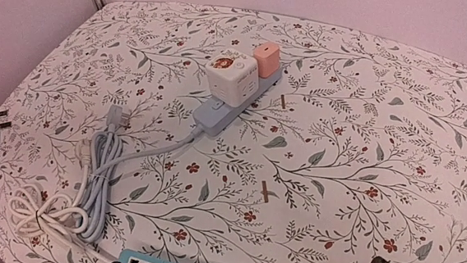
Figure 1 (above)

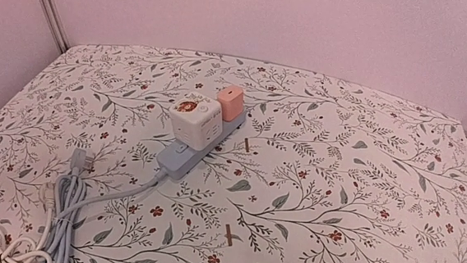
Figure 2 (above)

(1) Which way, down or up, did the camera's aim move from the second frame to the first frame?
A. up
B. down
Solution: B
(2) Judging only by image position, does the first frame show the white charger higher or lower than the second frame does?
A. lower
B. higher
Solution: B
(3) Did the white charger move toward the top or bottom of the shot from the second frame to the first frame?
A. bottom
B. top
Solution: B
